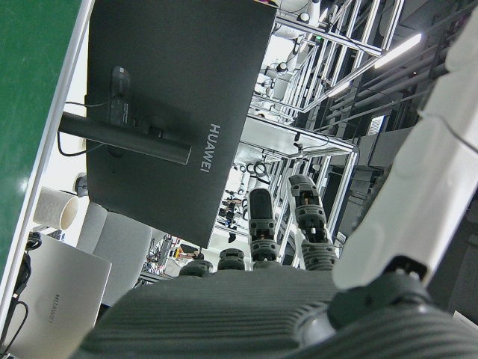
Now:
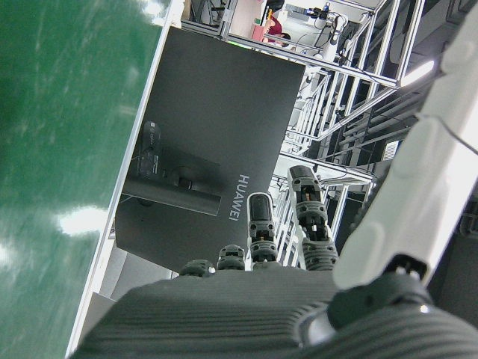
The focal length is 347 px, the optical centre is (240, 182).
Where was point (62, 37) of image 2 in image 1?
out of view
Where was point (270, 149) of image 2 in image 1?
[241, 97]
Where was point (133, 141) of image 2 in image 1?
[76, 48]
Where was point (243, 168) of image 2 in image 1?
[214, 117]
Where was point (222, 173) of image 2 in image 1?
[193, 122]
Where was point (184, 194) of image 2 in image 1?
[153, 141]
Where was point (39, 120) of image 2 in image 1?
out of view
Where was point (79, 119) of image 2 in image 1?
out of view
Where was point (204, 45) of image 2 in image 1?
out of view
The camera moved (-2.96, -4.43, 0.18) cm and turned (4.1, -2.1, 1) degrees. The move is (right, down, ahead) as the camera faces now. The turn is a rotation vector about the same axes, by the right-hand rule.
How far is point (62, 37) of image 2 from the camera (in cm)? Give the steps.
In image 1: out of view, so can't triangulate
Estimated depth ≈ 12.4 cm
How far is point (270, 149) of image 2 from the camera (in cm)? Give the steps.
In image 1: (241, 97)
Lens distortion: small
Without the rotation = (241, 97) rotated by (-4.1, 2.1, -1) degrees = (252, 123)
Parallax in y = 123 − 149 = -26 px
Pixels from centre = 123 − 182 = -59 px
Depth = (focal length × move down − pixels from centre × move ahead) / parallax = (347 × (-4.43) − (-59) × 0.18) / (-26) = (-1537.21 − (-10.62)) / (-26) = -1526.59 / (-26) = 58.7 cm
